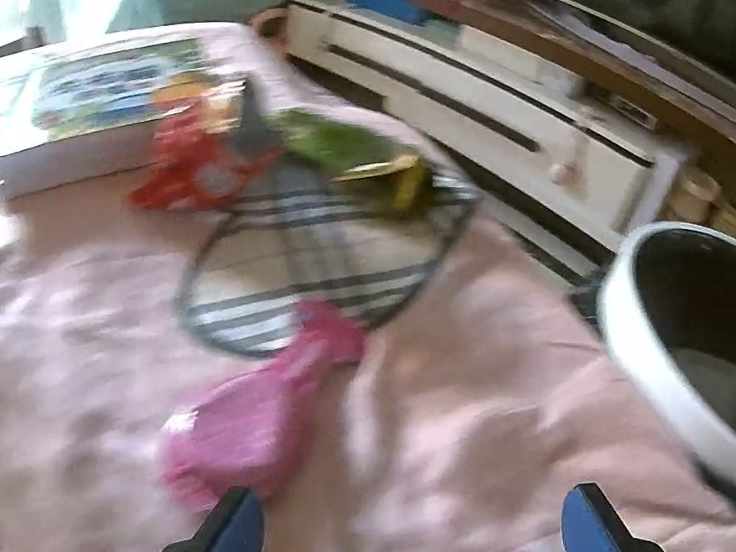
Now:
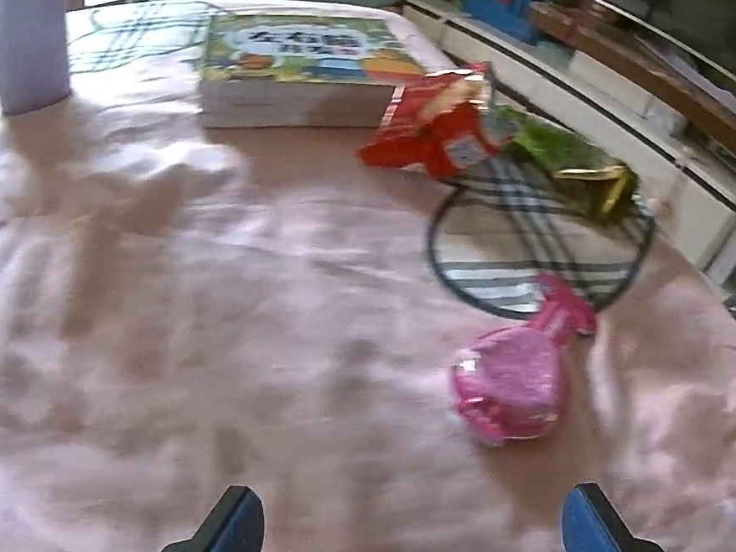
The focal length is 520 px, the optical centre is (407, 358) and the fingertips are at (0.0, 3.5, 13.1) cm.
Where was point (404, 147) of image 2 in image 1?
[169, 184]
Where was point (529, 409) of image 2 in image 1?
[240, 473]
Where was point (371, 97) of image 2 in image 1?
[144, 135]
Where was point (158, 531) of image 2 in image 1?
out of view
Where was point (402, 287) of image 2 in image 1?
[147, 343]
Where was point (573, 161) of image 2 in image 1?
[365, 156]
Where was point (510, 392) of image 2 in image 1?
[219, 455]
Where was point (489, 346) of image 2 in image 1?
[209, 403]
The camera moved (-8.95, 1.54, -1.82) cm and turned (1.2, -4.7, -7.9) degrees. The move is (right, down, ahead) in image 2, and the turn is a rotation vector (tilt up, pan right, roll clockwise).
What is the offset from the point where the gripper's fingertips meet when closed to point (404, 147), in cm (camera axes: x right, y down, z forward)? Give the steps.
Match in image 1: (169, 184)
Lens distortion: too large to triangulate
Depth by eye ≈ 26.3 cm
Right of the camera ≈ -0.1 cm
Down from the camera ≈ -11.3 cm
Offset = (right, down, depth) - fingertips = (-0.1, -11.3, 26.3) - (0.0, 3.5, 13.1) = (-0.1, -14.8, 13.2) cm
If I closed now, would that point be between the fingertips? no
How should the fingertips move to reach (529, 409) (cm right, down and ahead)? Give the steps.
Match in image 1: (240, 473)
Lens distortion: small
With the camera's turn undone = (240, 473) rotated by (-1.2, 4.7, 7.9) degrees = (271, 461)
Shift in x = 271 - 529 = -258 px
Pixels from centre = 271 - 407 = -136 px
Depth = (focal length * move right - pixels from centre * move ahead) / shift = (520 * (-8.95) - (-136) * (-1.82)) / (-258) = (-4654 - 247.52) / (-258) = -4901.52 / (-258) = 19.0 cm
Right of the camera = (x - centre x) * depth / focal length = (529 - 407) * 19.0 / 520 = 4.5 cm
Down from the camera = (y - centre y) * depth / focal length = (409 - 358) * 19.0 / 520 = 1.9 cm
Offset = (right, down, depth) - fingertips = (4.5, 1.9, 19.0) - (0.0, 3.5, 13.1) = (4.5, -1.6, 5.9) cm
If I closed now, would that point be between the fingertips? no
